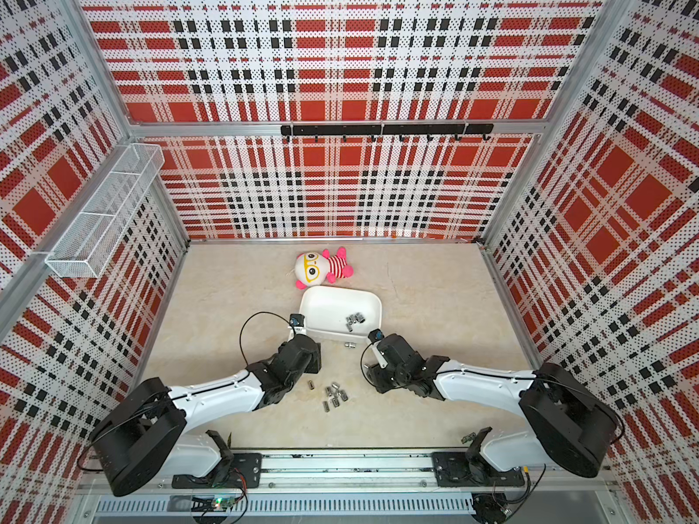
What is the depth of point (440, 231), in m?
1.257
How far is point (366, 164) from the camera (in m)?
1.039
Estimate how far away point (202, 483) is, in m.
0.664
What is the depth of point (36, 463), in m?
0.629
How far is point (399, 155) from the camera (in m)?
1.018
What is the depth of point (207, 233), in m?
1.267
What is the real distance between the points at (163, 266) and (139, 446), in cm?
82.9
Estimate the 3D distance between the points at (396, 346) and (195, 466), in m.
0.451
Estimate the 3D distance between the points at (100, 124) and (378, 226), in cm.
93.1
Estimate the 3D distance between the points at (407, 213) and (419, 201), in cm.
6.8
